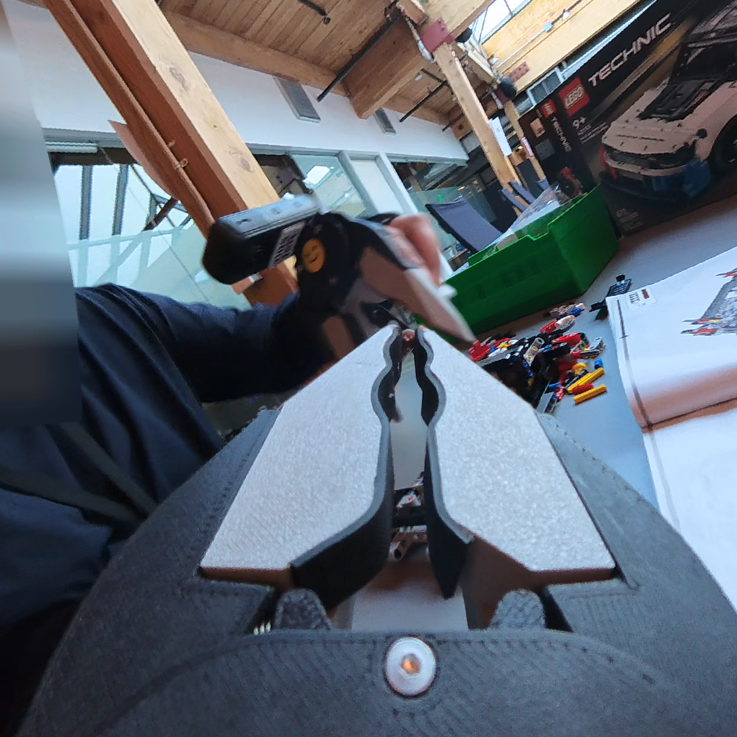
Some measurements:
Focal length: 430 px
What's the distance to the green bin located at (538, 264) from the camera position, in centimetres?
It's roughly 54.4 centimetres from the lens.
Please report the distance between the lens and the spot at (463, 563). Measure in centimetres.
6.9 centimetres.
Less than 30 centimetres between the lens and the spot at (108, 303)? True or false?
false
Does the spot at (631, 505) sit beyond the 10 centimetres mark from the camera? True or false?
false
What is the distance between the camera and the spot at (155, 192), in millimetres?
Depth: 3604 millimetres.
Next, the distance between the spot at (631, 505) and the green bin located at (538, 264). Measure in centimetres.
That's roughly 53.1 centimetres.
